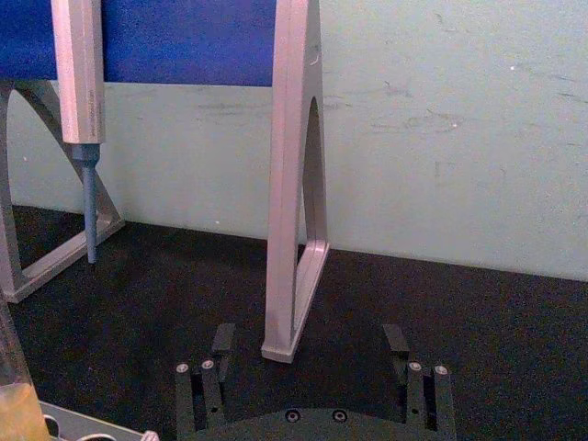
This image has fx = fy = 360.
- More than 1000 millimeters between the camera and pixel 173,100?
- No
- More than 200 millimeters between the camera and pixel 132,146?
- Yes
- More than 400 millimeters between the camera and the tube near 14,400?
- No
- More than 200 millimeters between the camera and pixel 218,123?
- Yes
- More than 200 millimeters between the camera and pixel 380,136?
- Yes
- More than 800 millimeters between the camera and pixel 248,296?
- No
